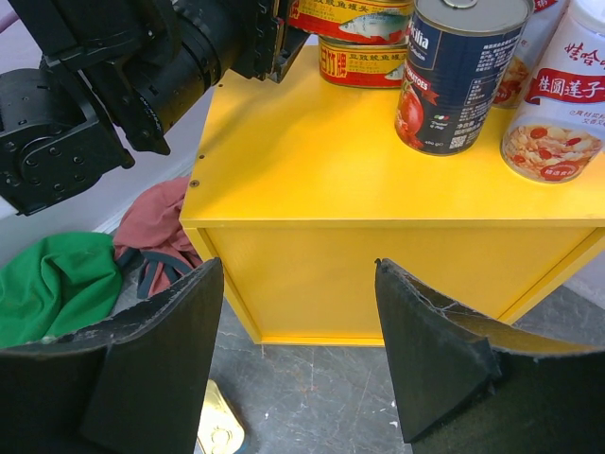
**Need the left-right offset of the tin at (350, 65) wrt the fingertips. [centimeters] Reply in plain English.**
Lining my fingers up with the tin at (350, 65) takes a sideways move of 5 cm to the right.

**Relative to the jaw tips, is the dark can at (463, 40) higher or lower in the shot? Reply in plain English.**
The dark can at (463, 40) is higher in the shot.

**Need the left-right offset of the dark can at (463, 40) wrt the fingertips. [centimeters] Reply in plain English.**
Lining my fingers up with the dark can at (463, 40) takes a sideways move of 10 cm to the right.

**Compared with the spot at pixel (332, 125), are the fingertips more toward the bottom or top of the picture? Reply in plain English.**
The fingertips are closer to the bottom edge than the spot at pixel (332, 125).

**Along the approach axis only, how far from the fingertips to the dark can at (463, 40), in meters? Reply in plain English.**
Along the gripper's pointing direction, the dark can at (463, 40) lies ahead of the fingertips by 0.15 m.

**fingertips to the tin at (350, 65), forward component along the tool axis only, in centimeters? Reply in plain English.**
Counting only the direction the gripper points, the tin at (350, 65) is ahead of the jaw tips by 26 cm.

